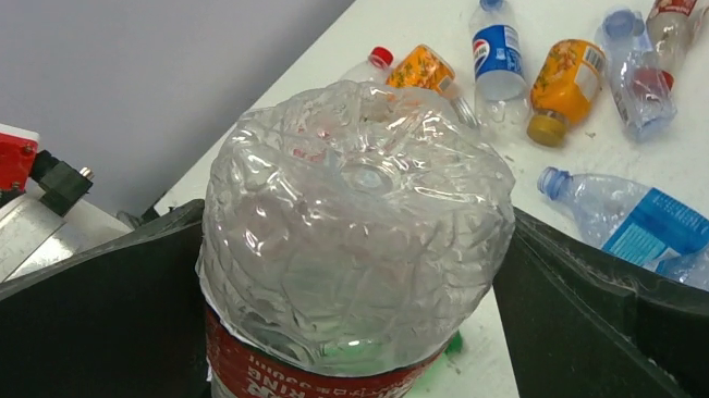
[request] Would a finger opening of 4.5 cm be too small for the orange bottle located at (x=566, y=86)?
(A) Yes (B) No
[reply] A
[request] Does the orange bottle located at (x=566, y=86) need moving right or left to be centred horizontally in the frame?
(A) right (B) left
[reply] B
